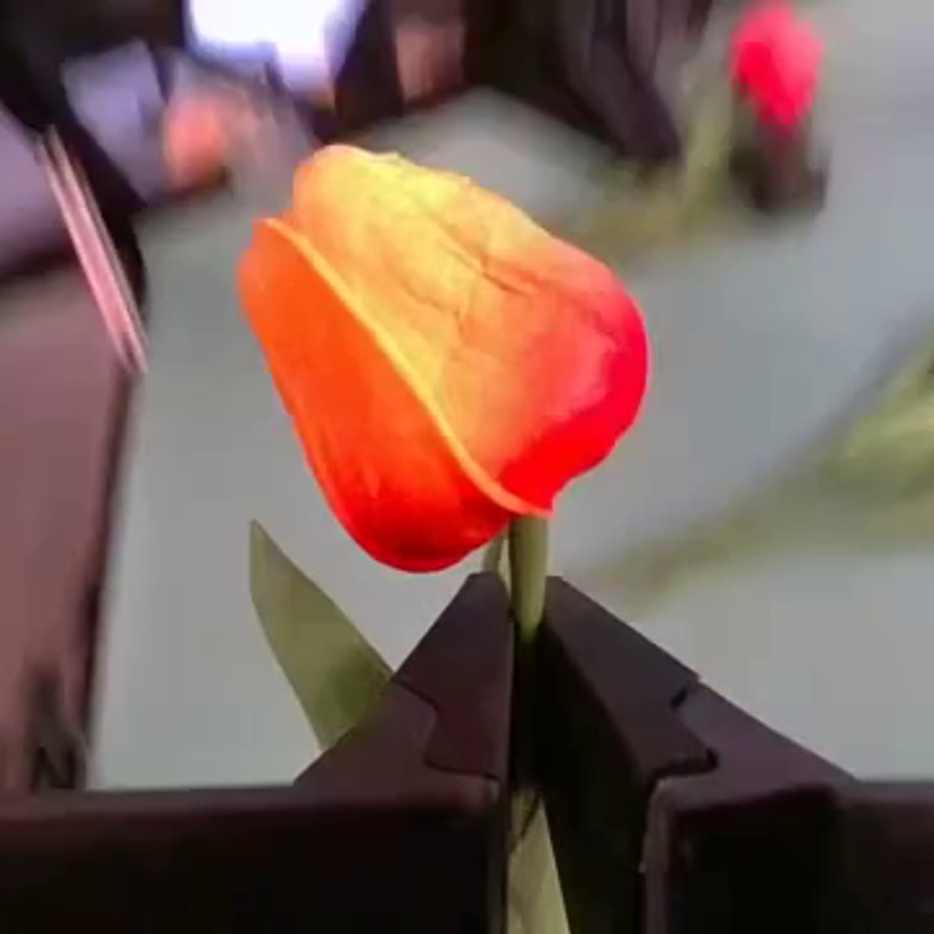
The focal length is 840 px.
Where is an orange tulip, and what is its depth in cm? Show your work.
Position in the image: (447, 328)
Endpoints: (289, 213), (562, 486)
Apparent span = √((562 - 289)² + (486 - 213)²) = 386 px
Real span ≈ 4.1 cm
Distance = focal length × real span / apparent span = 840 × 4.1 / 386 = 8.9 cm
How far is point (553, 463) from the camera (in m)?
0.087
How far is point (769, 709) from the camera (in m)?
0.363
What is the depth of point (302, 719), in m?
0.430
